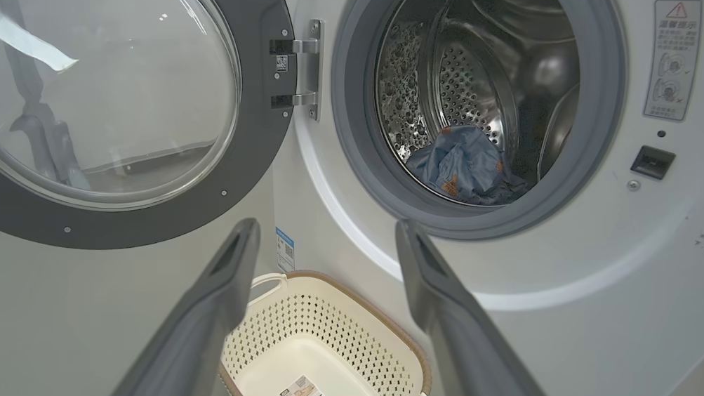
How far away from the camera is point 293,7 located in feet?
1.655

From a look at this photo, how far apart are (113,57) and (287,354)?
1.774 ft

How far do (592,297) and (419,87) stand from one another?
0.557m

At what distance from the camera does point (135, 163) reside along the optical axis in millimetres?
388

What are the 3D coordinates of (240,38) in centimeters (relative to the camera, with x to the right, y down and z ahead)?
(-14.5, -20.7, 44.5)

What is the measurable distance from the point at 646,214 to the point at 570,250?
2.73 inches

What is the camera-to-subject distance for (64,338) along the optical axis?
0.574 metres

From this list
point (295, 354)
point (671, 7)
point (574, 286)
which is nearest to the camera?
point (671, 7)

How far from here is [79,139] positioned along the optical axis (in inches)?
13.70

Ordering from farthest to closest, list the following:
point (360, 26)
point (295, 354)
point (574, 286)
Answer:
point (295, 354) → point (360, 26) → point (574, 286)

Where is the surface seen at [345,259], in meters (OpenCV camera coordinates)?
(-0.010, 0.103, 0.569)

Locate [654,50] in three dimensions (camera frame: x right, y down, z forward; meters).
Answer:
(0.225, -0.110, 0.274)

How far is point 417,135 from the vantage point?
65.2 centimetres

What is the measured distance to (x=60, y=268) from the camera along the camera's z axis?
0.724 metres

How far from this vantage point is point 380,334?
0.539 meters

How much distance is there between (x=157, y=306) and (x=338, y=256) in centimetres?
42.5

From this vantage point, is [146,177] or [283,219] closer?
[146,177]

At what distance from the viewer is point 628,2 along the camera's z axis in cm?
27.8

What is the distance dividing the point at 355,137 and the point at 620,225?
322 millimetres

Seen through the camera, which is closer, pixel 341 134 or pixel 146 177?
pixel 146 177

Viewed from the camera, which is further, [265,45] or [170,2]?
[265,45]

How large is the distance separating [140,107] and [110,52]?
61mm

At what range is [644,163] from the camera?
29.4 centimetres
